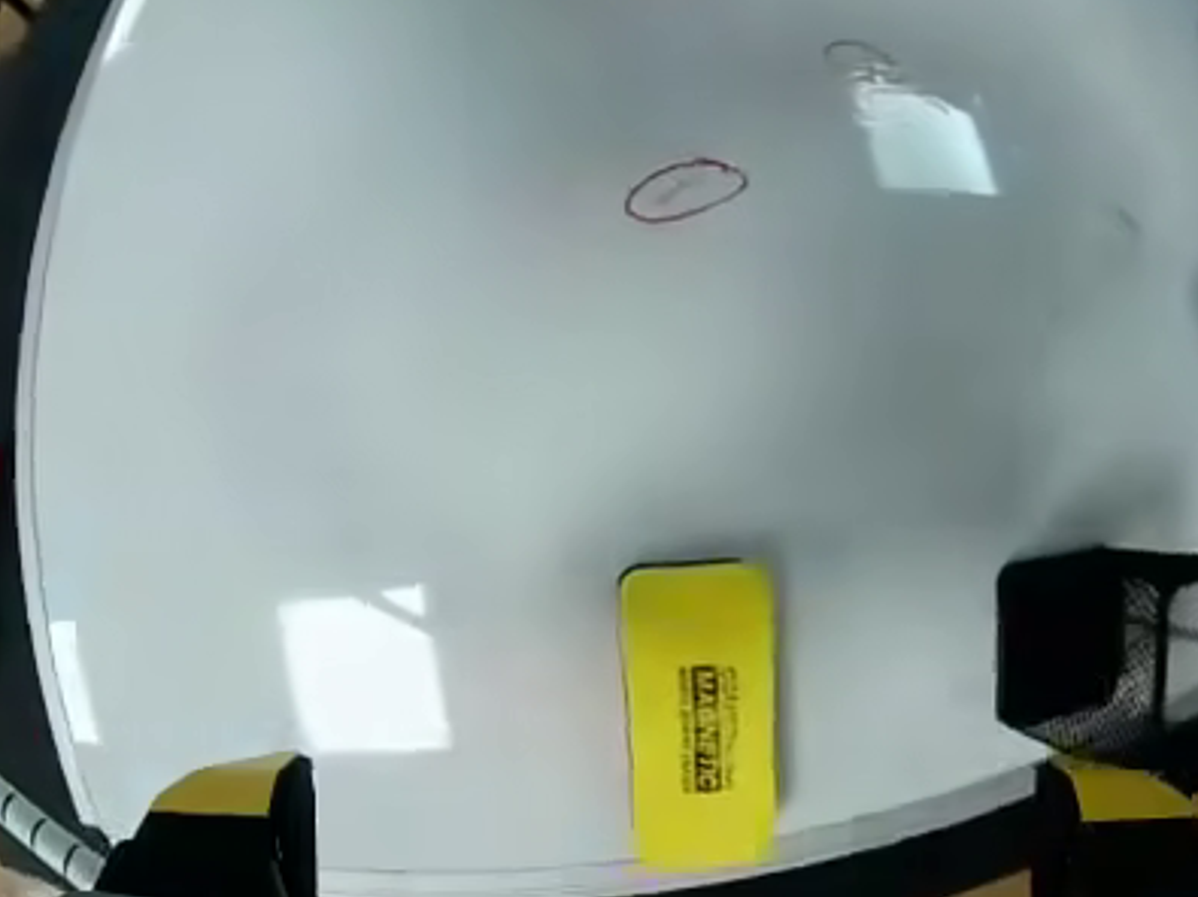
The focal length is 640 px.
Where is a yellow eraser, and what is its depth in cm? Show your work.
Pixel: (696, 622)
Edges: (629, 718), (774, 710)
Size in pixels = √((774 - 629)² + (718 - 710)²) = 145 px
True size ≈ 4.8 cm
Depth = focal length · true size / size in pixels = 640 · 4.8 / 145 = 21.2 cm
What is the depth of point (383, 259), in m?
0.22
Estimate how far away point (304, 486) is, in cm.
21.4
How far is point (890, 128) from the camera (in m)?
0.24
